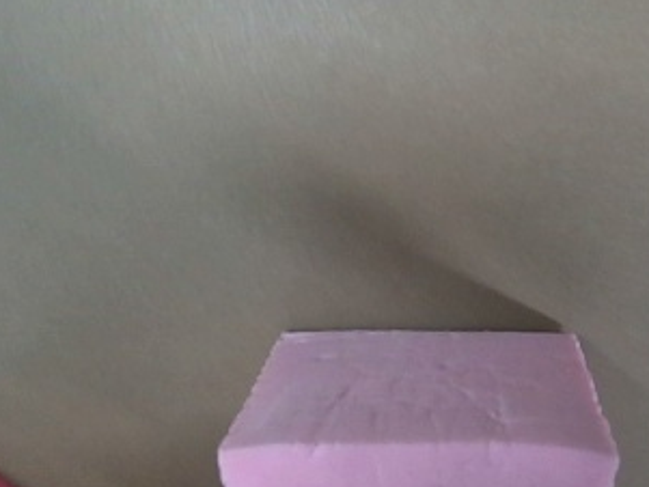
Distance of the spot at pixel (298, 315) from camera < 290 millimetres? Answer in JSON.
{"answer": true}
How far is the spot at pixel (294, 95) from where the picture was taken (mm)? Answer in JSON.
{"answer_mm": 178}
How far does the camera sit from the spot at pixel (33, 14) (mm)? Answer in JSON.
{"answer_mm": 182}
